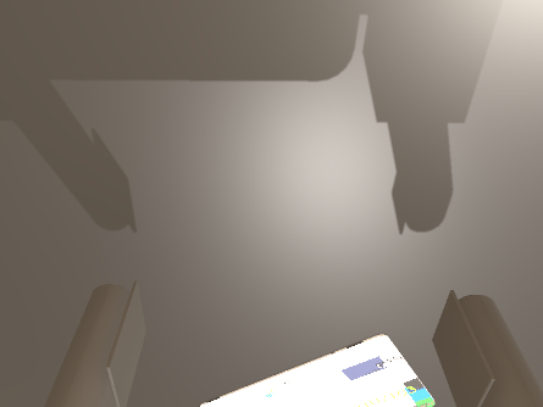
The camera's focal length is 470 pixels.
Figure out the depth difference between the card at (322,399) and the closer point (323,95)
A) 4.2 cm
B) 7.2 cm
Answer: B
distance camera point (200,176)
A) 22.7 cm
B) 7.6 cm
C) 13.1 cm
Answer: C
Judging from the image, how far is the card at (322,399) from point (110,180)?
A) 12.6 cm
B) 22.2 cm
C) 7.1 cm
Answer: A
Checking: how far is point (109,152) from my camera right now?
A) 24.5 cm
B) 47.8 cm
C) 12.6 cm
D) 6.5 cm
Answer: C
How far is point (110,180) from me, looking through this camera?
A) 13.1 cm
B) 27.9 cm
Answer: A
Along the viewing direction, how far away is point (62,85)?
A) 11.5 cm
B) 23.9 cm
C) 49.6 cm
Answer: A
